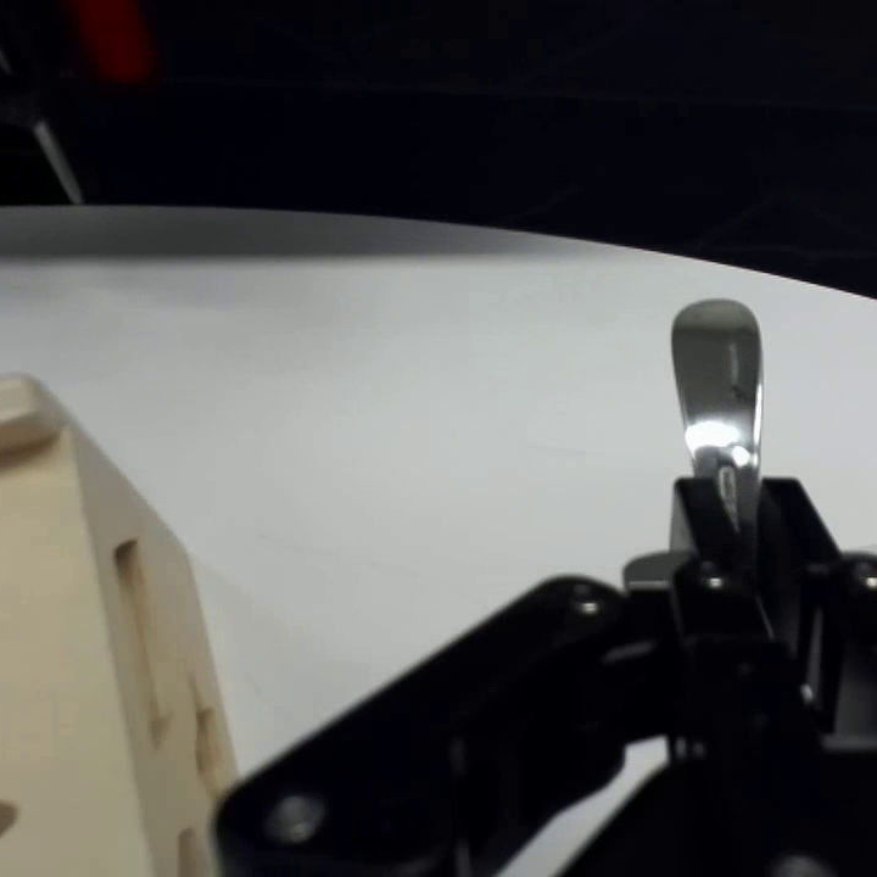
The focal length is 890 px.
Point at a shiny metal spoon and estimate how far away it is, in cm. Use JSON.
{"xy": [715, 336], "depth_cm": 19.1}
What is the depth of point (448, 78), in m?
1.301
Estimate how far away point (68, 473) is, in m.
0.164
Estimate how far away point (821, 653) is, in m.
0.134
